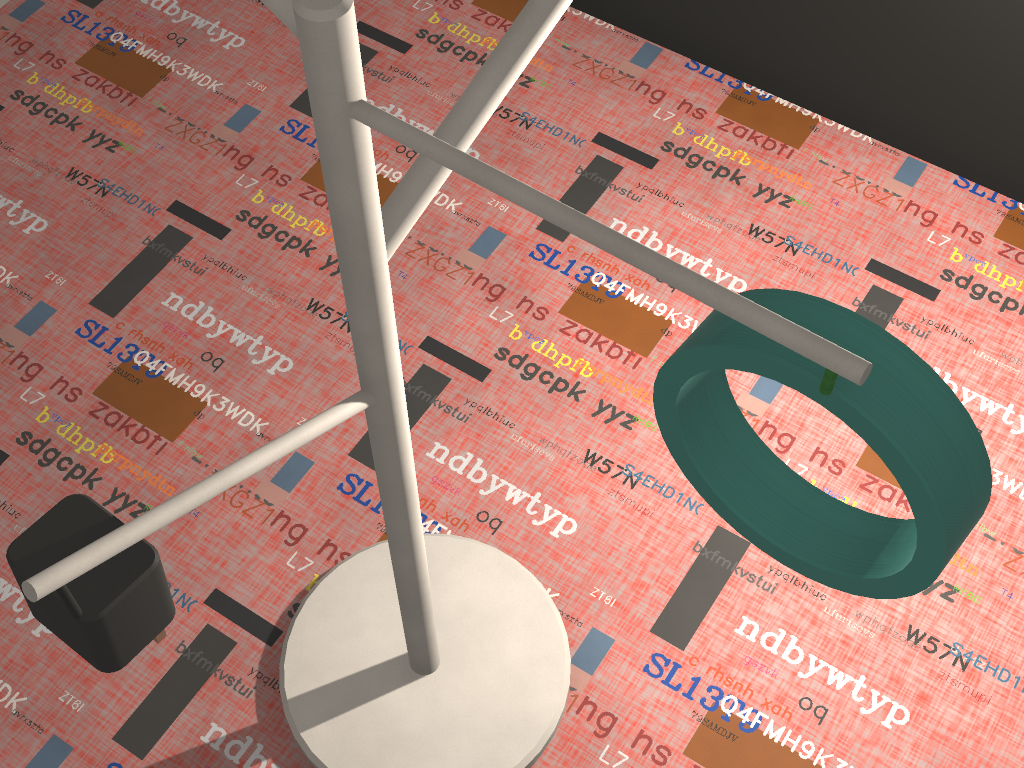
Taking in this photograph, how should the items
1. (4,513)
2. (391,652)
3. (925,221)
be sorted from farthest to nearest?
1. (925,221)
2. (4,513)
3. (391,652)

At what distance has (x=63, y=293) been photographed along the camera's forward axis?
0.895m

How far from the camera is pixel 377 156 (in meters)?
0.957

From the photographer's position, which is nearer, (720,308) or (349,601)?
(720,308)

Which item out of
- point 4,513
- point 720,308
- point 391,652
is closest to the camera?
point 720,308

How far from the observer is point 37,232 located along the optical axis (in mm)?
923

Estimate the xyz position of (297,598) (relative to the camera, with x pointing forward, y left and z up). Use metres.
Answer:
(0.777, 0.118, -0.118)

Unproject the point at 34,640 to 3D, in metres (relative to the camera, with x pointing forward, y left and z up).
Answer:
(0.765, 0.258, -0.139)

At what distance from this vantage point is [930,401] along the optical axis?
348 mm

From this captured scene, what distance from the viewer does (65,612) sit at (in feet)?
1.441

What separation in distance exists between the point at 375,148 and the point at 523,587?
1.143 feet

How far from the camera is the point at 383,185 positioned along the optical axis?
0.943m

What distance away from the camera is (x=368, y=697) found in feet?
2.397

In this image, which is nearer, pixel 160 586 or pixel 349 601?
pixel 160 586

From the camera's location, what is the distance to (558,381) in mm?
855

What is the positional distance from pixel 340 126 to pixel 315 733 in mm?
410

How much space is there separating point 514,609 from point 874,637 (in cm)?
19.4

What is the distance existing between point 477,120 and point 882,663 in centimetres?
42.7

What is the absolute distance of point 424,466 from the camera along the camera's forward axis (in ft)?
2.700

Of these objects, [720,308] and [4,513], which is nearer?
[720,308]

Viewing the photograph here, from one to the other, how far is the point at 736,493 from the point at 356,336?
0.481 feet

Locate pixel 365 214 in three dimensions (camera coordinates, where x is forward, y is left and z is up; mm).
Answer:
(433, 45, 52)

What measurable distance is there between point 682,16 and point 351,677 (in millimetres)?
516
